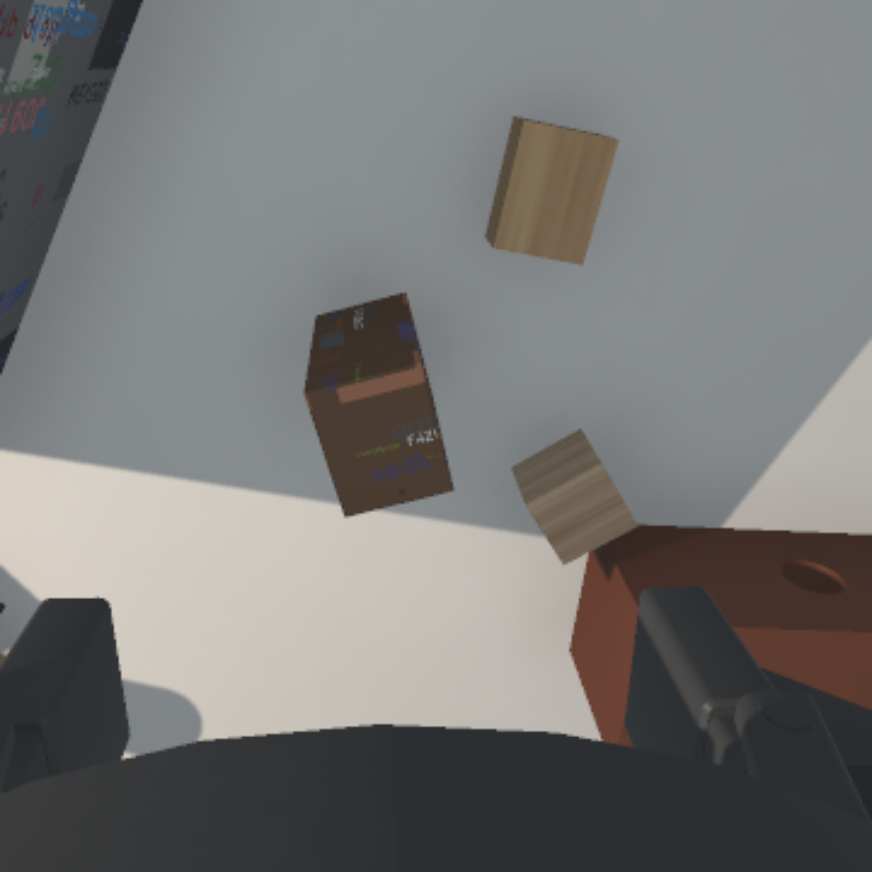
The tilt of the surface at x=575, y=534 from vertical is 90 deg.
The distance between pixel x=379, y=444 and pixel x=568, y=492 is 88 millimeters.
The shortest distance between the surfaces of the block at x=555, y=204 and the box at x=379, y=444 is 32 millimeters.
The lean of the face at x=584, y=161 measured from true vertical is 90 deg.
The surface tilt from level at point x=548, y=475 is 89 deg.
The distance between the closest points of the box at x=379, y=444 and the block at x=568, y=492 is 42 millimeters.
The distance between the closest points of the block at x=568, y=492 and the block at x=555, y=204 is 65 millimeters.
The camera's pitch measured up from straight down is 25 deg.
